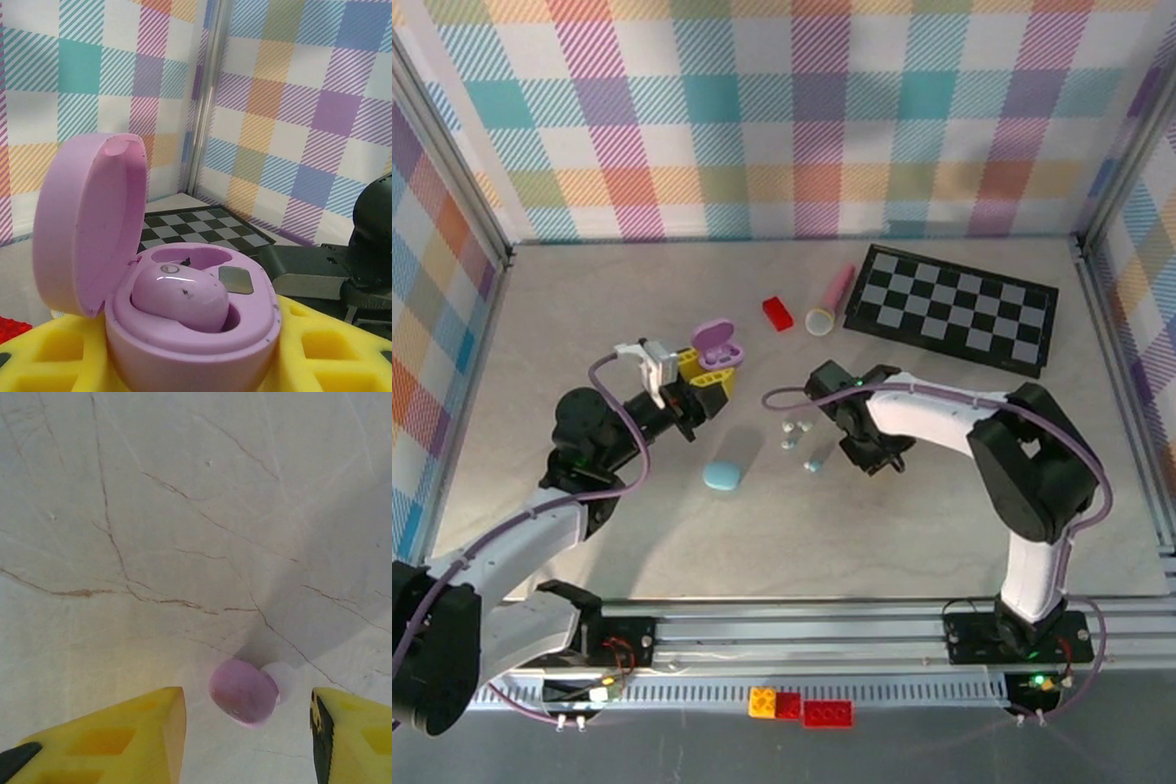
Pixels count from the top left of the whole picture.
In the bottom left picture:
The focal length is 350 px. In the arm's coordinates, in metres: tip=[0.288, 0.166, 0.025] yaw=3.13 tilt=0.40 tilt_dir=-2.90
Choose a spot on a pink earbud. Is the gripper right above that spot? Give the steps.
Pink earbud: pixel (244, 693)
Where the gripper would land: (248, 705)
Error right in the image ≈ 0.000 m
Error up in the image ≈ 0.003 m
Image right, in the arm's axes = (cos(yaw), sin(yaw)) = (cos(3.13), sin(3.13)) = (-1.000, 0.012)
Image up, in the arm's axes = (-sin(yaw), cos(yaw)) = (-0.012, -1.000)
Move = error right · image right + error up · image up = 0.000 · (-1.000, 0.012) + 0.003 · (-0.012, -1.000) = (0.000, -0.003) m
Goal = tip + move = (0.288, 0.166) + (0.000, -0.003) = (0.288, 0.163) m
Distance to move = √(0.000² + (-0.003)²) = 0.003 m
Lined up (within 0.02 m)? 0.003 < 0.02, so yes
